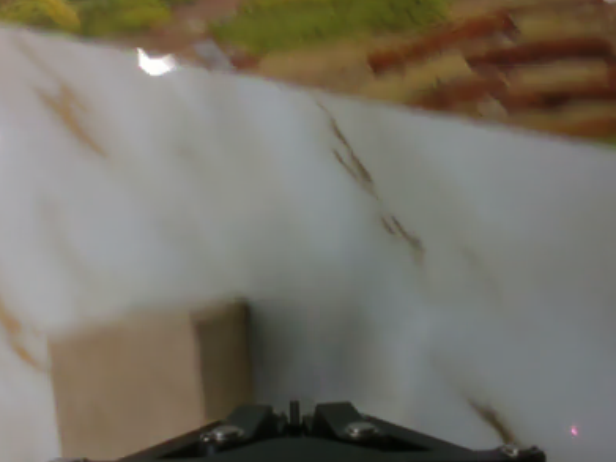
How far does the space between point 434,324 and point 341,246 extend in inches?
1.97

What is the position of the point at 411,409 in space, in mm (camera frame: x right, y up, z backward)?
(43, -74, -300)

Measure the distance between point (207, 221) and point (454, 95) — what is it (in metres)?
0.12

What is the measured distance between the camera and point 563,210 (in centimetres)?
28.3

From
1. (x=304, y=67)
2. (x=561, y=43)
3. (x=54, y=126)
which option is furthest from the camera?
(x=54, y=126)

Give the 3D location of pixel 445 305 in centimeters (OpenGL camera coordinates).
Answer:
(5.7, -3.1, -29.5)

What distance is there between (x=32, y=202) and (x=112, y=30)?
8.7cm

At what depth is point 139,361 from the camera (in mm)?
240

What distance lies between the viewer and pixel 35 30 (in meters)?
0.33

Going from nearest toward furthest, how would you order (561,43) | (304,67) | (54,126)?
(561,43), (304,67), (54,126)

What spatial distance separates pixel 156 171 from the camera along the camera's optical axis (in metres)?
0.32

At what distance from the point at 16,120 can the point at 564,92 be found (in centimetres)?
24.1

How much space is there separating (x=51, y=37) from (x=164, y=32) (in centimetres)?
5.5

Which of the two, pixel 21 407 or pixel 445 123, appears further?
pixel 21 407

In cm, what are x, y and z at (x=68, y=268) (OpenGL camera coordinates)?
(-11.0, -1.7, -32.9)

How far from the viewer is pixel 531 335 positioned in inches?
11.34

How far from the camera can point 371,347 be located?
0.30 m

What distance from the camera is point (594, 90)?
278 mm

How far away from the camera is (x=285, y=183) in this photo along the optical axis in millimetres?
306

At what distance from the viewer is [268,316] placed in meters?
0.31

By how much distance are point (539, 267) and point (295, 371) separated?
111mm

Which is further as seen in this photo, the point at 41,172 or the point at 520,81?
the point at 41,172

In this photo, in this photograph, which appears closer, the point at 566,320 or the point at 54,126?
the point at 566,320
